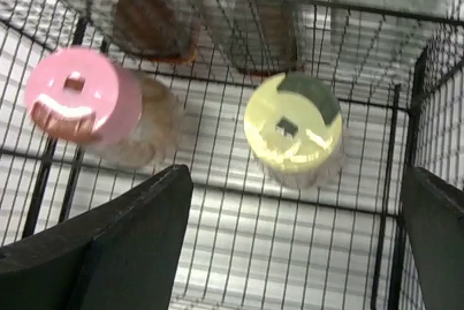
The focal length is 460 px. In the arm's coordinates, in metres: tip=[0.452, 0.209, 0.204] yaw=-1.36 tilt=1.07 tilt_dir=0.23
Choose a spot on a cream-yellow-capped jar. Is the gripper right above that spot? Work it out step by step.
Cream-yellow-capped jar: pixel (294, 127)
Spot straight below the gripper: (306, 194)
Offset right in the image ≈ -0.004 m
Offset up in the image ≈ 0.026 m
Image right, in the arm's axes = (cos(yaw), sin(yaw)) = (cos(-1.36), sin(-1.36)) = (0.209, -0.978)
Image up, in the arm's axes = (-sin(yaw), cos(yaw)) = (0.978, 0.209)
Move = offset right · image right + offset up · image up = -0.004 · (0.209, -0.978) + 0.026 · (0.978, 0.209) = (0.025, 0.009) m
Target = tip + move = (0.452, 0.209) + (0.025, 0.009) = (0.477, 0.218) m
Distance to move = √(0.025² + 0.009²) = 0.027 m
Lined up (within 0.02 m)? 0.027 ≥ 0.02, so no
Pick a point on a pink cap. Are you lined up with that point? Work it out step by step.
Pink cap: pixel (82, 98)
Spot straight below the gripper: (306, 194)
Offset right in the image ≈ -0.105 m
Offset up in the image ≈ 0.041 m
Image right, in the arm's axes = (cos(yaw), sin(yaw)) = (cos(-1.36), sin(-1.36)) = (0.209, -0.978)
Image up, in the arm's axes = (-sin(yaw), cos(yaw)) = (0.978, 0.209)
Move = offset right · image right + offset up · image up = -0.105 · (0.209, -0.978) + 0.041 · (0.978, 0.209) = (0.018, 0.111) m
Target = tip + move = (0.452, 0.209) + (0.018, 0.111) = (0.470, 0.320) m
Distance to move = √(0.018² + 0.111²) = 0.112 m
Lined up (within 0.02 m)? 0.112 ≥ 0.02, so no
